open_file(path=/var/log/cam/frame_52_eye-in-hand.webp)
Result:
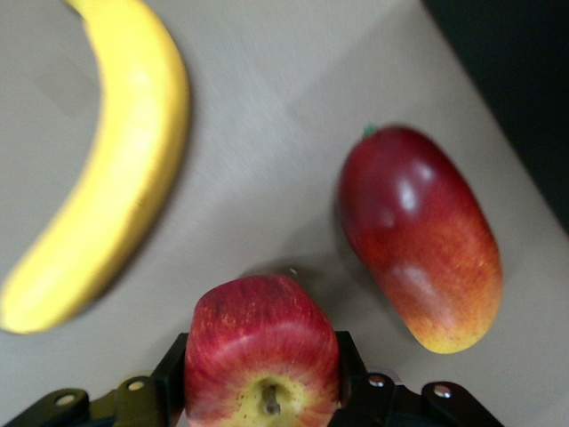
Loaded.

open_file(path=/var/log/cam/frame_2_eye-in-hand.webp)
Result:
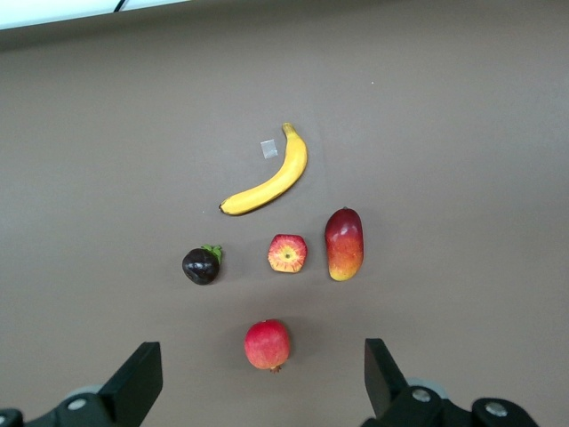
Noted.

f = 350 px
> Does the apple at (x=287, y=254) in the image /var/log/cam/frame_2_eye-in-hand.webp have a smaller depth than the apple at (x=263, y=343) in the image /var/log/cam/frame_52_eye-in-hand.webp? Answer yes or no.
No.
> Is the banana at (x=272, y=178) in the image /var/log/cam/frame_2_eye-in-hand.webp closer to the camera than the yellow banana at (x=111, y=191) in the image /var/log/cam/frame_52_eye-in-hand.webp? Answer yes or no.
No.
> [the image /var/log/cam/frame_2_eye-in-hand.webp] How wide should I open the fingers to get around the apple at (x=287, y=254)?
Approximately 6.2 cm.
